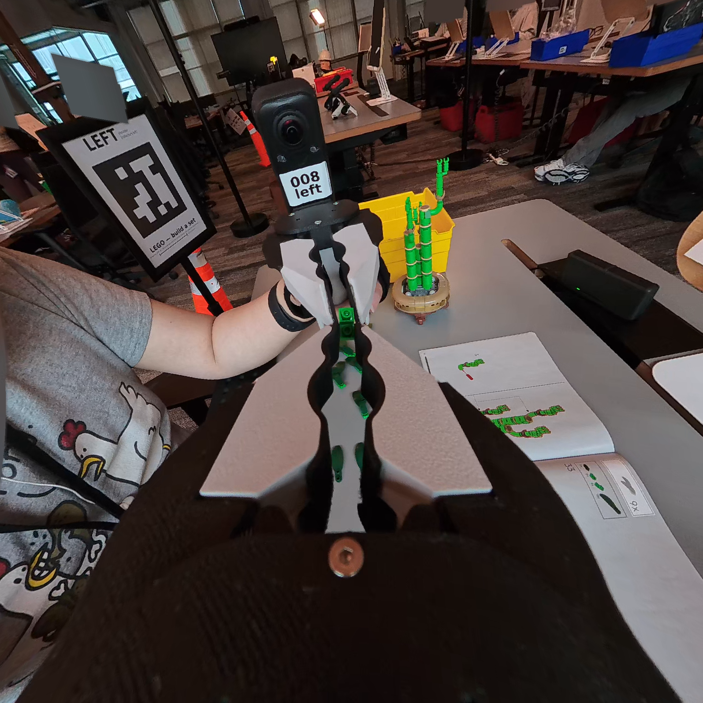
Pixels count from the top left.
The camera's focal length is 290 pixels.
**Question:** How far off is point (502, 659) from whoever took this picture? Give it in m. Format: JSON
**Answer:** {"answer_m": 0.040}

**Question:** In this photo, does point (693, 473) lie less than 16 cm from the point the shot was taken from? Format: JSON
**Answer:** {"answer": false}

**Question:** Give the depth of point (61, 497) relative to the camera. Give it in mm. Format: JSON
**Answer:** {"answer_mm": 296}

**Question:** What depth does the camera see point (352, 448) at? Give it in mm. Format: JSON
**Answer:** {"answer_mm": 387}

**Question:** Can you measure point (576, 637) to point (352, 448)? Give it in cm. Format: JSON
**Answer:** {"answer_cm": 35.7}

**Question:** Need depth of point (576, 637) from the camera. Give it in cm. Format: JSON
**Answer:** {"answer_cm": 4.2}

